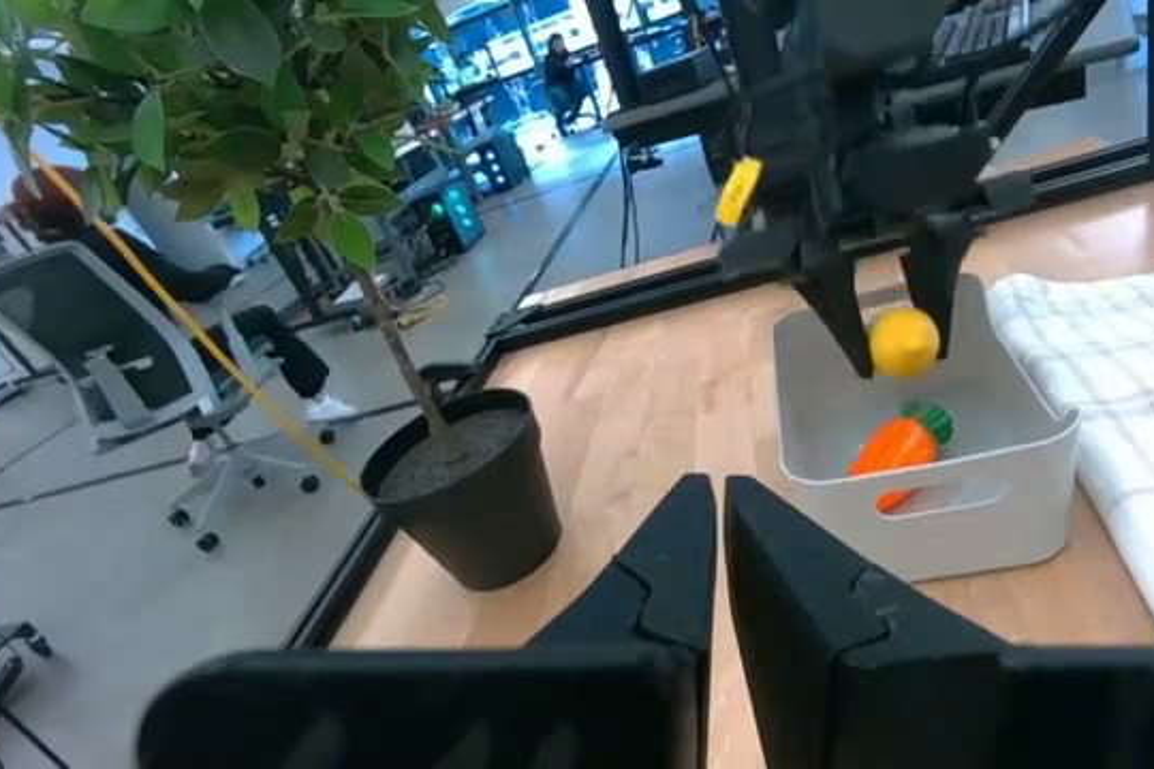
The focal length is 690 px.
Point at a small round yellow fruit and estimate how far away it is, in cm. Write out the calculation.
Position in the image: (902, 338)
Edges: (870, 342), (939, 342)
Size in pixels = 939 − 870 = 69 px
True size ≈ 3.8 cm
Depth = focal length × true size ÷ size in pixels = 690 × 3.8 ÷ 69 = 38.0 cm
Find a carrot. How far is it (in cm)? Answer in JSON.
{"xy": [907, 438], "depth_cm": 40.2}
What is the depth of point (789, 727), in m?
0.074
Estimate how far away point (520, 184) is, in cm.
518.8
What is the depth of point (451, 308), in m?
3.743
